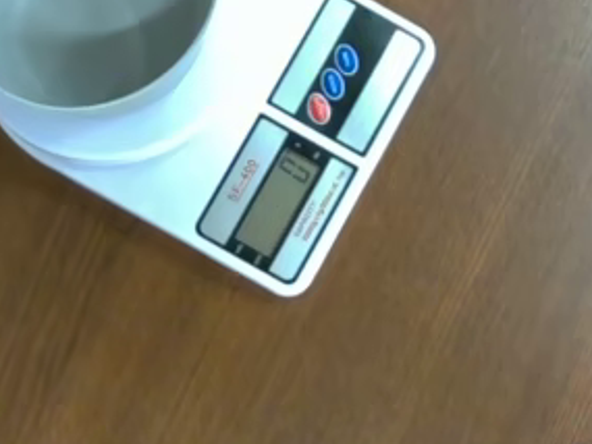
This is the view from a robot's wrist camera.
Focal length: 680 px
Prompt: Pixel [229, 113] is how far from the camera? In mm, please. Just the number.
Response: 335

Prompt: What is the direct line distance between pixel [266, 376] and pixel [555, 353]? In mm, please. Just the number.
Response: 142

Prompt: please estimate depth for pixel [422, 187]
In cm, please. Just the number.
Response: 35.3

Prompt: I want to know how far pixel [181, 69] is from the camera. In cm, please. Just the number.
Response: 28.7

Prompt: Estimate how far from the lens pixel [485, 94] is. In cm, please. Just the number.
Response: 36.2

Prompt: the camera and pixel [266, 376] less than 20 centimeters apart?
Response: No.

